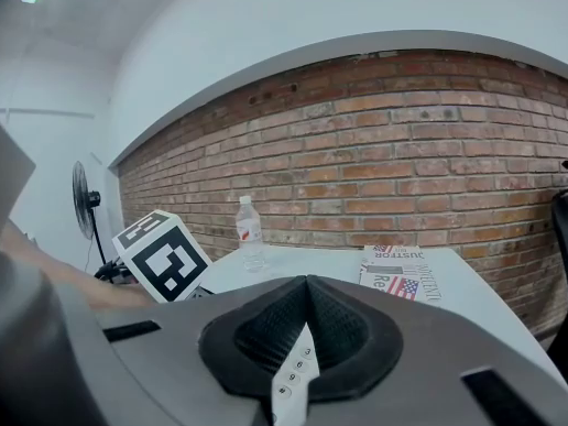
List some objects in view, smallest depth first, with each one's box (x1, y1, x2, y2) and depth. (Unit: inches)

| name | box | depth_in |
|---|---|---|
| newspaper | [360, 245, 443, 302] | 13.2 |
| clear plastic bottle | [236, 196, 265, 272] | 17.7 |

